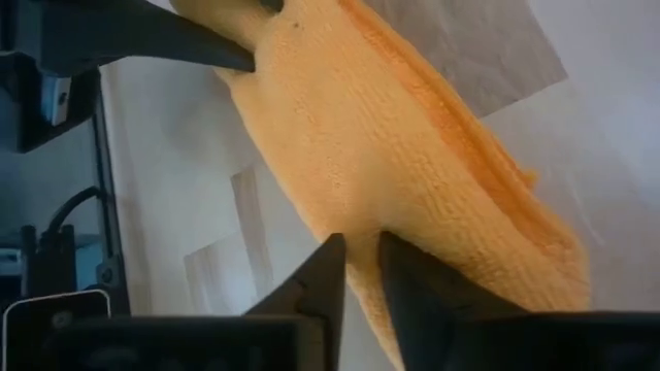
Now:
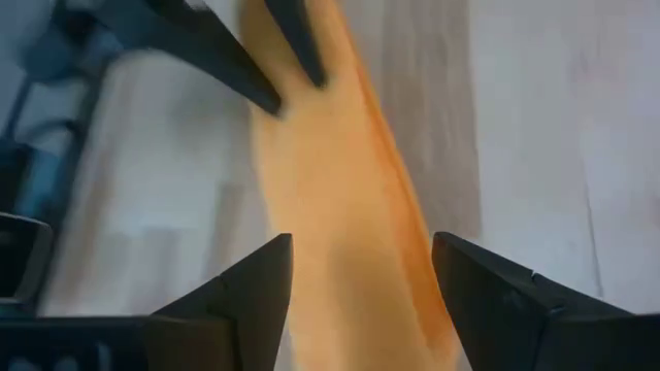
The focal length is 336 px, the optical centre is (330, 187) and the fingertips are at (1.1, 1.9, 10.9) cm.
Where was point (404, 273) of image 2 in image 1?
[472, 178]
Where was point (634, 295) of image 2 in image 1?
out of view
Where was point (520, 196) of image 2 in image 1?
out of view
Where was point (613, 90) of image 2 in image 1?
out of view
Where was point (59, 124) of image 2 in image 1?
[86, 195]
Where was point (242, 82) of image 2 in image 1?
[201, 50]
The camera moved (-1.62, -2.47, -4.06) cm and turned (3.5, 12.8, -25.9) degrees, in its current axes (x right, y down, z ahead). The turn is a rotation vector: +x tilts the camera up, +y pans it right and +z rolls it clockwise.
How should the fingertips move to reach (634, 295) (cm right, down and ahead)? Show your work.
In image 1: out of view, so can't triangulate
Estimated depth ≈ 13.6 cm
Right of the camera ≈ 12.5 cm
Down from the camera ≈ 4.4 cm
From the fingertips = (right, down, depth) - fingertips = (12.5, 4.4, 13.6) - (1.1, 1.9, 10.9) = (11.4, 2.5, 2.7) cm
Would closing now pinch that exact spot? no
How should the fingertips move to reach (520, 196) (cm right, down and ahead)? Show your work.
In image 1: out of view, so can't triangulate
Estimated depth ≈ 15.8 cm
Right of the camera = (x - centre x) × depth / focal length = (520 - 330) × 15.8 / 336 = 8.9 cm
Down from the camera = (y - centre y) × depth / focal length = (196 - 187) × 15.8 / 336 = 0.4 cm
From the fingertips = (right, down, depth) - fingertips = (8.9, 0.4, 15.8) - (1.1, 1.9, 10.9) = (7.8, -1.5, 4.9) cm
Would closing now pinch that exact spot? no
